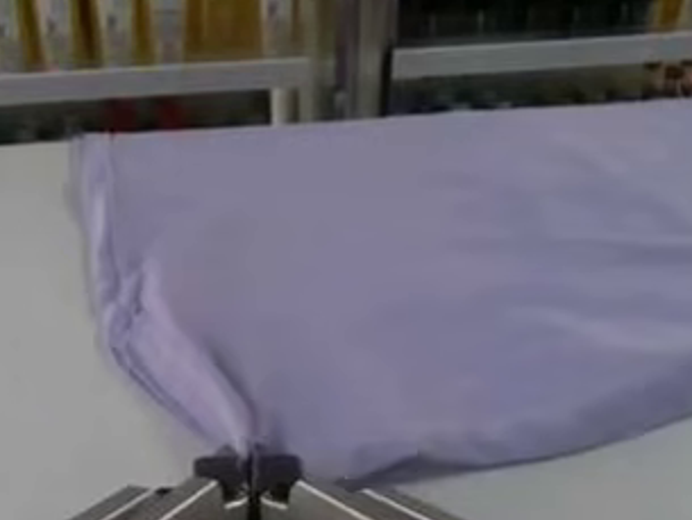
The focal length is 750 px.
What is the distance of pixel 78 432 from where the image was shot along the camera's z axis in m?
0.239

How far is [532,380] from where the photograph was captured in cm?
28.5

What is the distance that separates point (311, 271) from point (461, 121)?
9.40 inches

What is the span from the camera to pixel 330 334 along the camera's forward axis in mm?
303

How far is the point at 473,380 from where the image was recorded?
283 millimetres

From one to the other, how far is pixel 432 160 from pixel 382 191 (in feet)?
0.197

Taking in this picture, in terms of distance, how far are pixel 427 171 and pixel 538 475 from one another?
24.9cm

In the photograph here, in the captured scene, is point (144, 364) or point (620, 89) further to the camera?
point (620, 89)

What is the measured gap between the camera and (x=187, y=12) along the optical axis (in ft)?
3.247

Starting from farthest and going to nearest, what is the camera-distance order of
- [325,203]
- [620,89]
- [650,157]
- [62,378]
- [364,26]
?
1. [620,89]
2. [364,26]
3. [650,157]
4. [325,203]
5. [62,378]

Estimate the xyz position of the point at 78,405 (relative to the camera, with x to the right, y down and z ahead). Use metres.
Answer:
(-0.094, 0.051, 0.251)

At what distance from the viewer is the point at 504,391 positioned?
277 millimetres

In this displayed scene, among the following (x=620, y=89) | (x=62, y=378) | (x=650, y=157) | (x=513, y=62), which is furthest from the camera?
(x=620, y=89)

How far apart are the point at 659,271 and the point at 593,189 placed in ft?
0.308

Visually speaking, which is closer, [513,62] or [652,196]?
[652,196]

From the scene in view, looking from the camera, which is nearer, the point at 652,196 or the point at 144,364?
the point at 144,364

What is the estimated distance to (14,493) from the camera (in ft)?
0.694

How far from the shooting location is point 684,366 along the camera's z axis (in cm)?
29.6

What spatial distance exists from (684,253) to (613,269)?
4.2 centimetres

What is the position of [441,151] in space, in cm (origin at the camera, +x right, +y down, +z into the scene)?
(5.7, -6.8, 49.5)

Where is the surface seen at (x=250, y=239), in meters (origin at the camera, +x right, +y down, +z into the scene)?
(-0.048, -0.010, 0.373)

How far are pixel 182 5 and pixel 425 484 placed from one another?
2.848ft

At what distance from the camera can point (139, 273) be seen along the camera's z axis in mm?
336
